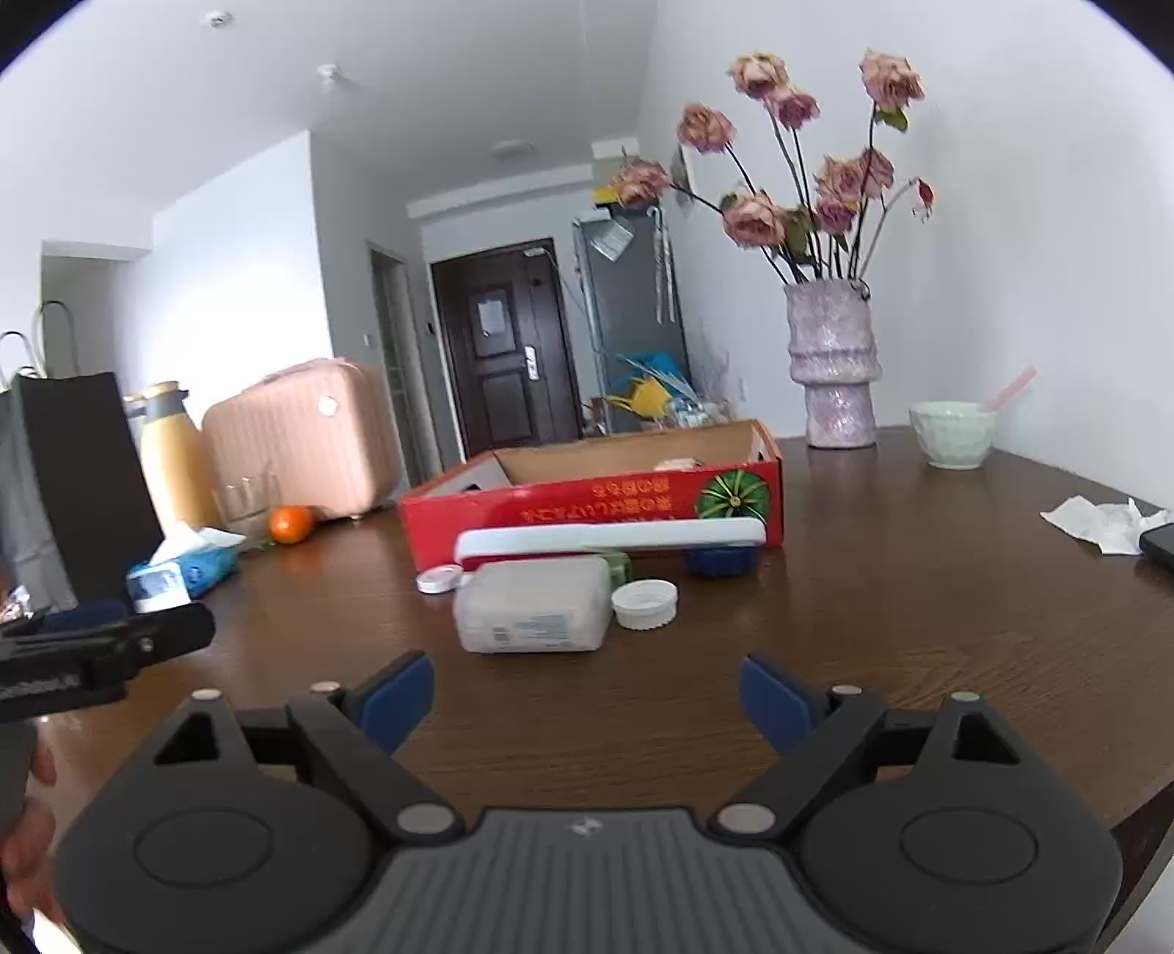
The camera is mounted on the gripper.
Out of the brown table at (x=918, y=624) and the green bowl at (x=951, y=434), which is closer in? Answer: brown table
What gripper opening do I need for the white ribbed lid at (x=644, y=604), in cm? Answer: 4.1
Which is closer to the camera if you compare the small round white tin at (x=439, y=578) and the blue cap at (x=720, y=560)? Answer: blue cap
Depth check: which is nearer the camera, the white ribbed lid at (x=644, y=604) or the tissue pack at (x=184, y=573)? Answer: white ribbed lid
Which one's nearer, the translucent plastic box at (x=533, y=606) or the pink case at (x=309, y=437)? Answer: translucent plastic box
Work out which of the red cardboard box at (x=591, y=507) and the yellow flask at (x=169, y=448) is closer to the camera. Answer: red cardboard box
